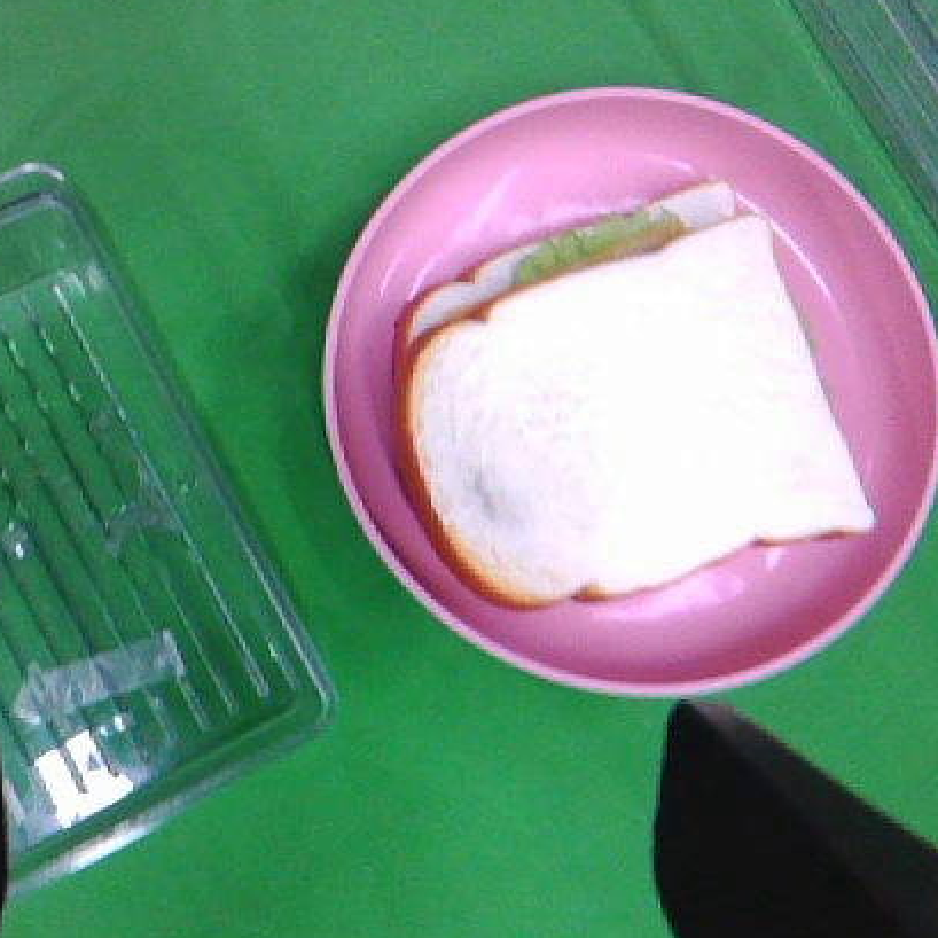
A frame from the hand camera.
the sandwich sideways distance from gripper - right 4 inches
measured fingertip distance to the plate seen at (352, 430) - 10 inches
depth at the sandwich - 14 inches
